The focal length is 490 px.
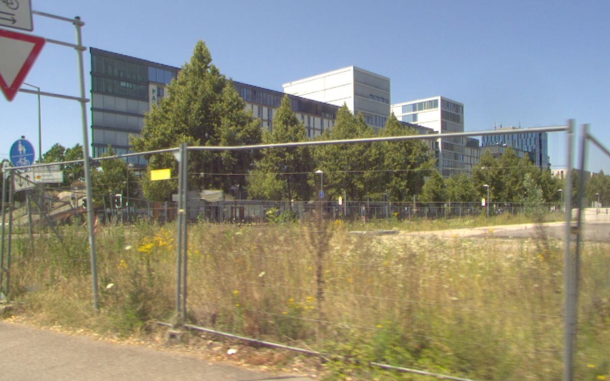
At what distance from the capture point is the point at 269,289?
16.4 feet

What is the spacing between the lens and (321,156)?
5329 centimetres

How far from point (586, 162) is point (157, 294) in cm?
488

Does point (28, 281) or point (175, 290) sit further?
point (28, 281)

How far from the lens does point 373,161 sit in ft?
178

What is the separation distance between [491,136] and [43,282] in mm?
6371

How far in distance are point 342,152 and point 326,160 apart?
177 centimetres

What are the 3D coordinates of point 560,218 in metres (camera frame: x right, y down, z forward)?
(2.26, 0.24, 4.48)

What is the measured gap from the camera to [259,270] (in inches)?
195

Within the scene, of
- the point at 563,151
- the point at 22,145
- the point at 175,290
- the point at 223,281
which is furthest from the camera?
the point at 22,145

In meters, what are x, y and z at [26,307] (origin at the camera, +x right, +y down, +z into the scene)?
(-3.65, 1.47, 6.25)

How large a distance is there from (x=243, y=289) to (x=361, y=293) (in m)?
1.21

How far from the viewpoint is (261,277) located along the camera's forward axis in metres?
5.50

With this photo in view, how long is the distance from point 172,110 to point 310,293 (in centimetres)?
3322

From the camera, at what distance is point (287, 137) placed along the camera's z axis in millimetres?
46644

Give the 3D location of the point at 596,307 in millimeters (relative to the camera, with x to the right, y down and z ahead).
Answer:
(3066, 1193, 5326)

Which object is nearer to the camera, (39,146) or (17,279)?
(17,279)

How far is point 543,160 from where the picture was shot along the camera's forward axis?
380cm

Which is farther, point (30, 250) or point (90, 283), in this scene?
point (30, 250)

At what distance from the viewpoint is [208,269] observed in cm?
526

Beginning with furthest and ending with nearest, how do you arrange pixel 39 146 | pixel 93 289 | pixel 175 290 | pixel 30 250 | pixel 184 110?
pixel 184 110
pixel 39 146
pixel 30 250
pixel 93 289
pixel 175 290

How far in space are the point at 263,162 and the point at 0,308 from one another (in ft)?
133

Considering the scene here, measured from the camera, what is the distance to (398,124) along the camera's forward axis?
63.3 meters
